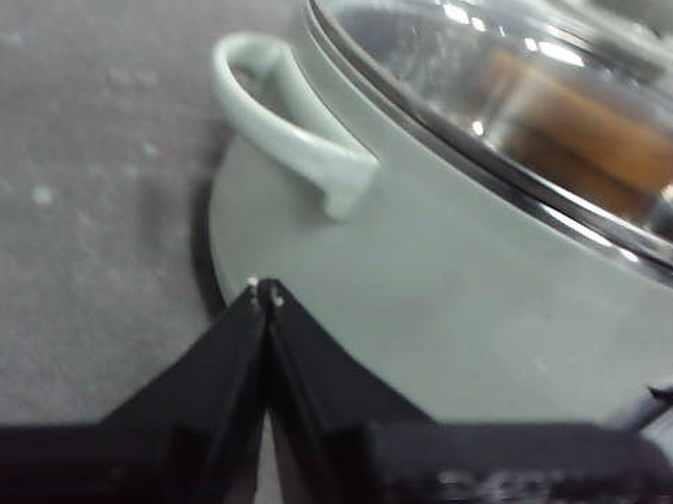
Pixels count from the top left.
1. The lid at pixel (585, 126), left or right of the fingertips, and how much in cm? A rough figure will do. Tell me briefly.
15 cm to the right or so.
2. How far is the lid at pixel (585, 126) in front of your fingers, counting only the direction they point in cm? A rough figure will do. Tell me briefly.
Still 18 cm.
